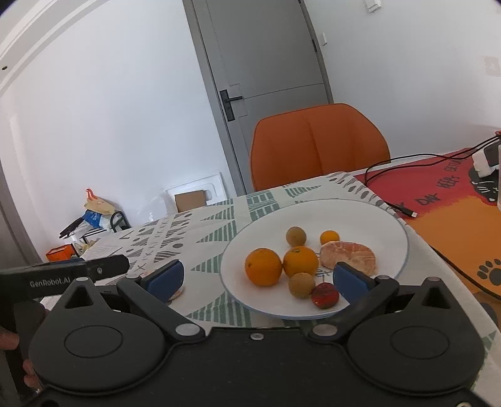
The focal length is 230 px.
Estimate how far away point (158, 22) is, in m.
1.249
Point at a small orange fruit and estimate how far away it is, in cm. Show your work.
Position in the image: (263, 265)
Opposite edges: (263, 248), (263, 286)
Size in the image = 286 - 248 = 38 px
Physical size ≈ 4.0 cm
Depth = focal length · physical size / size in the image = 230 · 4.0 / 38 = 24.2 cm
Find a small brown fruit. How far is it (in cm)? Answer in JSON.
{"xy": [301, 284], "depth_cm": 20.8}
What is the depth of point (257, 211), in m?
0.432
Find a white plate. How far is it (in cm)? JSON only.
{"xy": [359, 222], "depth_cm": 27.6}
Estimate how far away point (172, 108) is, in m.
1.531
